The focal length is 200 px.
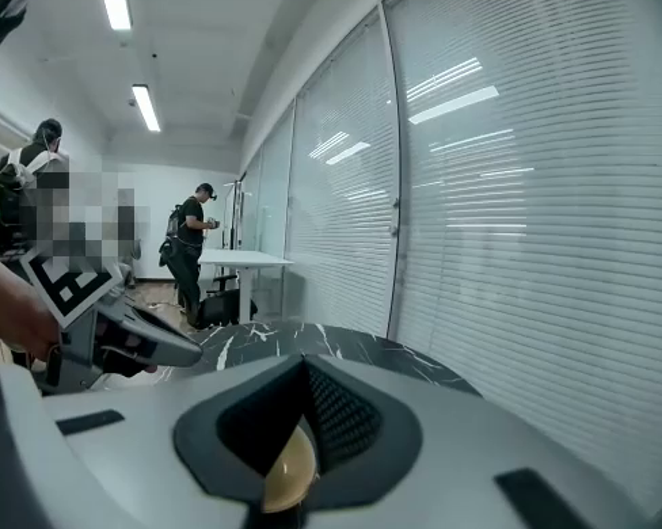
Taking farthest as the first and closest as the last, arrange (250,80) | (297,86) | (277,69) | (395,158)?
(250,80) → (277,69) → (297,86) → (395,158)

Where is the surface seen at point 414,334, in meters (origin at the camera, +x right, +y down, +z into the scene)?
(0.292, 0.241, 0.683)

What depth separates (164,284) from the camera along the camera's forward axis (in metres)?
3.108

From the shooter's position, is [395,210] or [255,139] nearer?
[395,210]

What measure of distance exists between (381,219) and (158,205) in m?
4.242

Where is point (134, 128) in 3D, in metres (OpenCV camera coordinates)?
(-3.736, -2.676, 2.437)

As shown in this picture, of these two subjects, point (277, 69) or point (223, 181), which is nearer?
point (277, 69)

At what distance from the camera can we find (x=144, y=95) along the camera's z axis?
143.8cm

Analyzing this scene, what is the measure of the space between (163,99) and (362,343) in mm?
4344

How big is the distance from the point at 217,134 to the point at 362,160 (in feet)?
14.058

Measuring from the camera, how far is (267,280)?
202.1cm

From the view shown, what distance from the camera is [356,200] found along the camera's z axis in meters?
0.927

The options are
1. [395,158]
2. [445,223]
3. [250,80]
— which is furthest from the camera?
[250,80]

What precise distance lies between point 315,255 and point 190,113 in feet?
12.731

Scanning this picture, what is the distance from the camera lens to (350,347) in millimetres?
588

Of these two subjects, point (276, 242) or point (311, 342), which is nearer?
point (311, 342)

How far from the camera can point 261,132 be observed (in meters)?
2.448

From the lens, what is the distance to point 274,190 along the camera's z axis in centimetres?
191.0

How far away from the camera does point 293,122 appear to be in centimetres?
153.5

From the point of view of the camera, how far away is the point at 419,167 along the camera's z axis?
0.650 m

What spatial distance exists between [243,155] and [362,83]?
3544mm

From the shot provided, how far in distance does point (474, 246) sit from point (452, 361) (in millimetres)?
343

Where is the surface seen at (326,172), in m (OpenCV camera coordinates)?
(-0.019, -0.535, 1.138)
